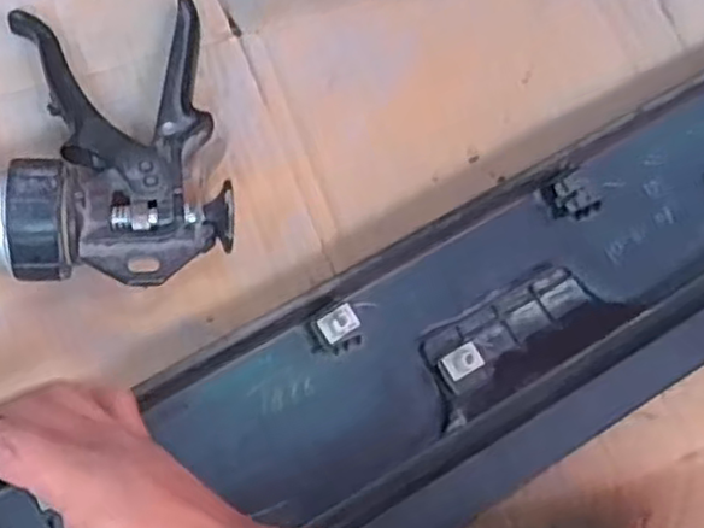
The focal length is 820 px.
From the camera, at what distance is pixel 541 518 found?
0.460 metres

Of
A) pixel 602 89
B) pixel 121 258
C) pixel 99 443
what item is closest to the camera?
pixel 99 443

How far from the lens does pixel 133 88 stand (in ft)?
1.667

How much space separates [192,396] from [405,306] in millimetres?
127

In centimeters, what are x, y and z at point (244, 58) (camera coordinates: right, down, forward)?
(-7.0, -12.8, 52.4)

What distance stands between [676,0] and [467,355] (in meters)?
0.304

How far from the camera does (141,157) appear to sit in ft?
1.465

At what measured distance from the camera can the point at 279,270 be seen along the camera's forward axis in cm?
47.2

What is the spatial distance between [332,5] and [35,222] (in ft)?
0.860

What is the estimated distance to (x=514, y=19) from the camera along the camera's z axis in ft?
1.895

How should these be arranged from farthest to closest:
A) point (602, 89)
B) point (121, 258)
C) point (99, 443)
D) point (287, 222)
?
point (602, 89), point (287, 222), point (121, 258), point (99, 443)

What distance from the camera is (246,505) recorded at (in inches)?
15.94

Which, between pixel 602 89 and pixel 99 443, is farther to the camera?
pixel 602 89

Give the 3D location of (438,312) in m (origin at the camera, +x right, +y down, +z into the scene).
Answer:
(0.045, 0.028, 0.469)

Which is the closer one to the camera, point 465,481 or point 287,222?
point 465,481

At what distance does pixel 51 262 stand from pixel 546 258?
0.280m

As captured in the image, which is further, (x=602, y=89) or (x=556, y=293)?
(x=602, y=89)

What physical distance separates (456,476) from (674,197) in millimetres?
223

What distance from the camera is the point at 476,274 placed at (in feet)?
1.586

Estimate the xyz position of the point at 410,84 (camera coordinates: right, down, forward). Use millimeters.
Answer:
(33, -112, 545)

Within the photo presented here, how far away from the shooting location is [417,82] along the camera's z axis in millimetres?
546

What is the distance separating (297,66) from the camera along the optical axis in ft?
1.740

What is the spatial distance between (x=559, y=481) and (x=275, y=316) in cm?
17.7
